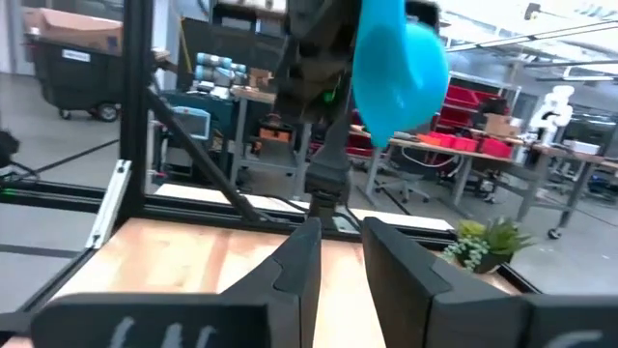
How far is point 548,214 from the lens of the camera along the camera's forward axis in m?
4.021

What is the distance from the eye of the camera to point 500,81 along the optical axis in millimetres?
4564

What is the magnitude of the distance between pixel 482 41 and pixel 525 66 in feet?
2.443

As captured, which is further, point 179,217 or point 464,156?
point 464,156

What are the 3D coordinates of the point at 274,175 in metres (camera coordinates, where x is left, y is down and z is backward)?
(0.385, -0.006, -3.407)

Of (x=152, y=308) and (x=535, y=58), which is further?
(x=535, y=58)

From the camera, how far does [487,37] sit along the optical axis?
440.7 cm

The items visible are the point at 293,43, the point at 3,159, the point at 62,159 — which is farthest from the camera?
the point at 62,159

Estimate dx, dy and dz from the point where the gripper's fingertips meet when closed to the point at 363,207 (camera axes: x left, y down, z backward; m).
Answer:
(-0.526, 0.296, -3.040)

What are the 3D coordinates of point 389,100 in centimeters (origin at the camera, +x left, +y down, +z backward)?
(-4.6, -4.4, -18.2)

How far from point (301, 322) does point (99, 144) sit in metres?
4.107

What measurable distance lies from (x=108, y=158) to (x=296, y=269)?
11.945ft

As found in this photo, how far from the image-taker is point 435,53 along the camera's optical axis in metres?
0.167

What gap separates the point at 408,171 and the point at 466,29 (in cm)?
245.3

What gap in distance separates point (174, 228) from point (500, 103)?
13.841 ft

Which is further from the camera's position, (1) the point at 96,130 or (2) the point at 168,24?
(2) the point at 168,24

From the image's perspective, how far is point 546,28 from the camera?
4.157m

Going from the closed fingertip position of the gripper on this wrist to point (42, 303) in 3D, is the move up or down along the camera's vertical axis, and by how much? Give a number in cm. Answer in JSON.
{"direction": "down", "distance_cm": 12.4}

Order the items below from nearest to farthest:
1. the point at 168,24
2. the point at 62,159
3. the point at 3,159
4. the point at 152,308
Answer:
the point at 152,308, the point at 3,159, the point at 62,159, the point at 168,24

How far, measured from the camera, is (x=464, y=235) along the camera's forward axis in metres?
0.605

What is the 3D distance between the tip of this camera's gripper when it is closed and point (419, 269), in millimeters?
43

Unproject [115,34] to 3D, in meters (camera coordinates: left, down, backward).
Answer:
(2.469, -1.795, -3.928)

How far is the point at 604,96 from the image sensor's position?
4254 millimetres

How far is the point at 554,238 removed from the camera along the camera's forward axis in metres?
3.250

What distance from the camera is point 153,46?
493mm

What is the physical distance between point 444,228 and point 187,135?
0.603m

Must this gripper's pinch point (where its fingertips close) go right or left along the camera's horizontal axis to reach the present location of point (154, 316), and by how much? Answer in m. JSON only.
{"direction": "left", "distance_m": 0.028}
